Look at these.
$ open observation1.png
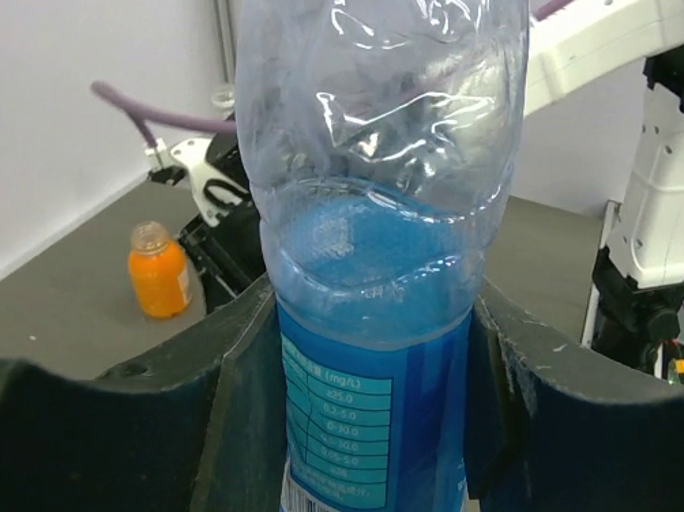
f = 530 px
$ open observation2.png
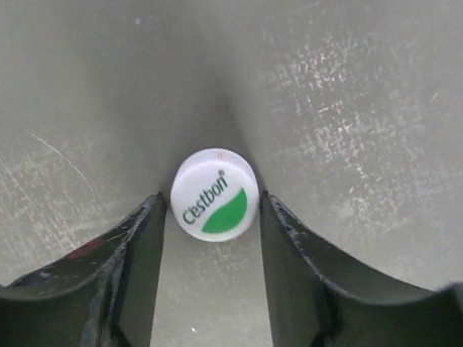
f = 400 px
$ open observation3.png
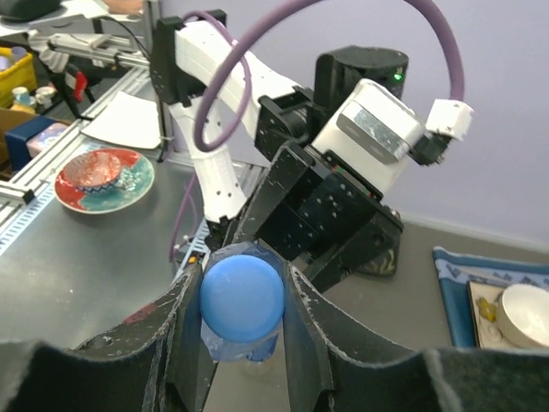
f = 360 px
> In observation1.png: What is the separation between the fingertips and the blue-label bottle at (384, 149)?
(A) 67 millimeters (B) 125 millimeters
(A)
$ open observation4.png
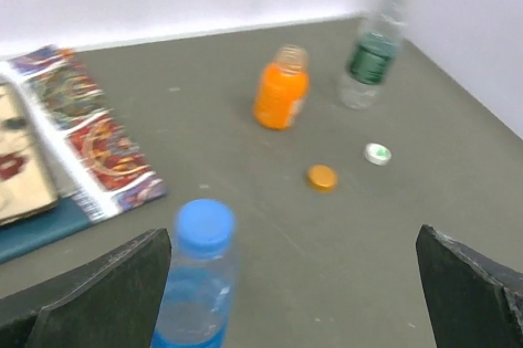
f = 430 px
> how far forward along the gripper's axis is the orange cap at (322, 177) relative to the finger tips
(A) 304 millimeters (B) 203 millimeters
(A)
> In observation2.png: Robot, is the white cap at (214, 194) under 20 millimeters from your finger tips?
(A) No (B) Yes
(B)
